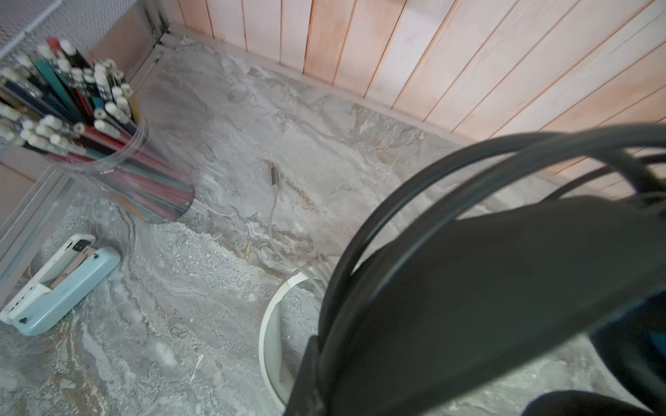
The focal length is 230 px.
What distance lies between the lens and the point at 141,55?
0.418m

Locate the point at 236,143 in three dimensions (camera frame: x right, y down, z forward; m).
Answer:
(-0.148, -0.110, 0.387)

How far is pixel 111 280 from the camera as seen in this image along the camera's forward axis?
0.295 metres

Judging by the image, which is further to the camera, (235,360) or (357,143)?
(357,143)

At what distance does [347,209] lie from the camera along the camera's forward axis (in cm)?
39.1

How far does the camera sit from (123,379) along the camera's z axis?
269 mm

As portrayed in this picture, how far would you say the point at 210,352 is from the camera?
0.293 metres

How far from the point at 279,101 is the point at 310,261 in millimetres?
280

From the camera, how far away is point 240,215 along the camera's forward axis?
35.2 centimetres

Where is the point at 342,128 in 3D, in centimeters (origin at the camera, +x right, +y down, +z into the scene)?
(3.1, -15.1, 44.0)

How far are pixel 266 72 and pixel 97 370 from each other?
47.9 centimetres

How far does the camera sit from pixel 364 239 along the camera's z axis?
7.9 centimetres

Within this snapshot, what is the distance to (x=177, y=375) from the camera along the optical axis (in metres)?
0.279

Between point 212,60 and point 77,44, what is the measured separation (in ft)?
0.794

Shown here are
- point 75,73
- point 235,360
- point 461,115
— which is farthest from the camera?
point 461,115

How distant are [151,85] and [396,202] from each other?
0.486 meters

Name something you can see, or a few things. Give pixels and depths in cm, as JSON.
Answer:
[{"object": "light blue stapler", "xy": [64, 284], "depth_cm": 26.2}]

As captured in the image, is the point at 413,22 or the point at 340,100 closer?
the point at 413,22
